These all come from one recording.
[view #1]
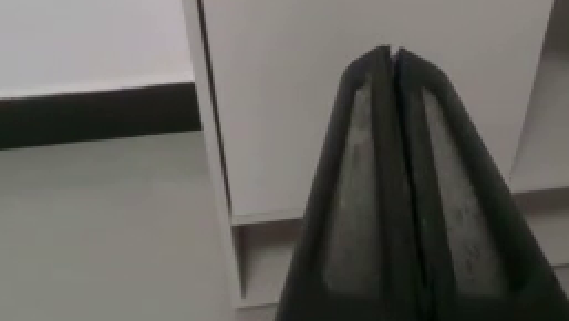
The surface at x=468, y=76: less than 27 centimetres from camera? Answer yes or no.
no
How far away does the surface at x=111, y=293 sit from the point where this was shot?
approx. 84.5 centimetres
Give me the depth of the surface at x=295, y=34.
approx. 52.4 centimetres
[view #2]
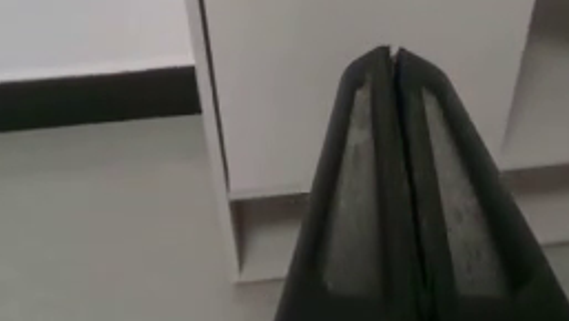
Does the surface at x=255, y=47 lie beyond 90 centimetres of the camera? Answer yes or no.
no
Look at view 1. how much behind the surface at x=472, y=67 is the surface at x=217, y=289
approx. 26.6 centimetres
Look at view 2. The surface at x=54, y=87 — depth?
approx. 97.4 centimetres
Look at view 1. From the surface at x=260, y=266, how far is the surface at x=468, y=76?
approx. 33.7 centimetres
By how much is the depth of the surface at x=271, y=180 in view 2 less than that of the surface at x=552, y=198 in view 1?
17.3 centimetres
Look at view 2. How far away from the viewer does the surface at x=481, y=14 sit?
approx. 57.9 centimetres
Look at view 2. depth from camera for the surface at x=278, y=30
approx. 56.1 centimetres
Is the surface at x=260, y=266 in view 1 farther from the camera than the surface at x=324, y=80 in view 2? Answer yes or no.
yes
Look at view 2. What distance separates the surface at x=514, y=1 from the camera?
approx. 57.4 centimetres
